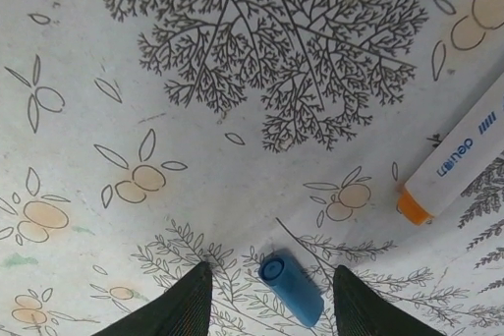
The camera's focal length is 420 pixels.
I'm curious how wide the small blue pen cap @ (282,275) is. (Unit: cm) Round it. 1 centimetre
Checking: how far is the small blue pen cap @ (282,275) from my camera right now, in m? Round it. 0.14 metres
